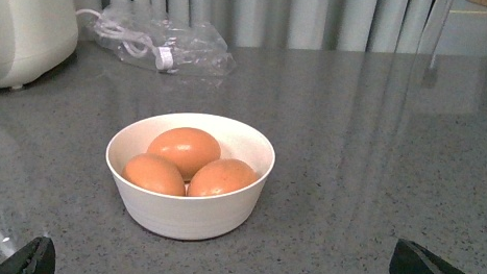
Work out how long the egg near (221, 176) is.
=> 0.043 m
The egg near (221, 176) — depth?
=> 0.270 m
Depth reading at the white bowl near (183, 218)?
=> 0.261 m
